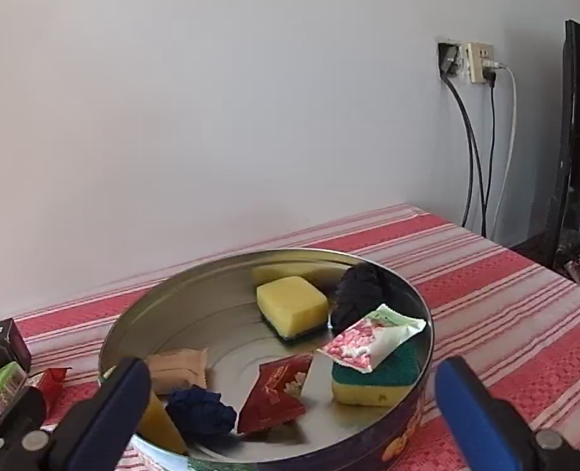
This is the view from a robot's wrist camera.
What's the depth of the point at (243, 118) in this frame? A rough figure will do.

21 in.

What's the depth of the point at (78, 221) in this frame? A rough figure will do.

18 in.

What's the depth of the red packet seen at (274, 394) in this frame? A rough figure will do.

10 in.

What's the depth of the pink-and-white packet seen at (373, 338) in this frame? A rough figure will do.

11 in.

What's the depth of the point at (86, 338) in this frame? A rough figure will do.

16 in.

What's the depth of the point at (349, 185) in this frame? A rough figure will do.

25 in.

